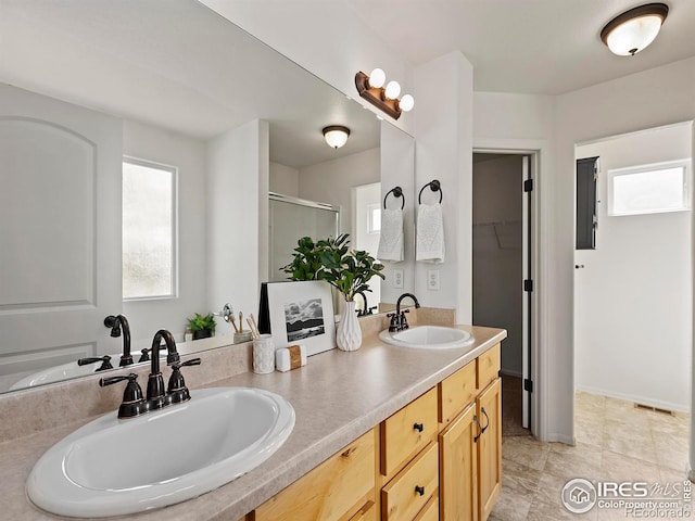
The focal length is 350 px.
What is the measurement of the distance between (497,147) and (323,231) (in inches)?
63.0

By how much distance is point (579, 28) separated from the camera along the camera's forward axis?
182cm

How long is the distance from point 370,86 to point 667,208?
2.77m

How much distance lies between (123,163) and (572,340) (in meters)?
2.75

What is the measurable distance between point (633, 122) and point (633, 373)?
2099 mm

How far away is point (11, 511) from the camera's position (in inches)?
20.0

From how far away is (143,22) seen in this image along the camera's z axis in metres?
0.99

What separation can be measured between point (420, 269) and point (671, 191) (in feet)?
7.85

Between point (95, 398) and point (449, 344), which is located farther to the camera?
point (449, 344)

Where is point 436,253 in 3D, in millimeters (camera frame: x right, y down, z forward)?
(504, -40, 2014)

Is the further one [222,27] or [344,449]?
[222,27]

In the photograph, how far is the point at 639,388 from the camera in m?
2.99

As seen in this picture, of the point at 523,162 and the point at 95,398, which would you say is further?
the point at 523,162

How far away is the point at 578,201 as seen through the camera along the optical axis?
8.85 feet

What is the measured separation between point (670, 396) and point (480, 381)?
245 centimetres

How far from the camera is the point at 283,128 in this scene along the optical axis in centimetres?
141

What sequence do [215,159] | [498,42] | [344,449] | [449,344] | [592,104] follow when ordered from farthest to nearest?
[592,104], [498,42], [449,344], [215,159], [344,449]

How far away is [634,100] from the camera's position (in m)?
2.25

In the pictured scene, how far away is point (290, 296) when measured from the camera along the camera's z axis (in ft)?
4.39

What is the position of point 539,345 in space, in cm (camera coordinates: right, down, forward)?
(137, 61, 252)

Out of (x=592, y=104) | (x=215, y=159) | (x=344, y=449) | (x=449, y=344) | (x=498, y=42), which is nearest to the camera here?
(x=344, y=449)

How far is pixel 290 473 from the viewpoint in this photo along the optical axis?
0.64 meters

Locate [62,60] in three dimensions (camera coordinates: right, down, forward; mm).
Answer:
(-682, -479, 845)
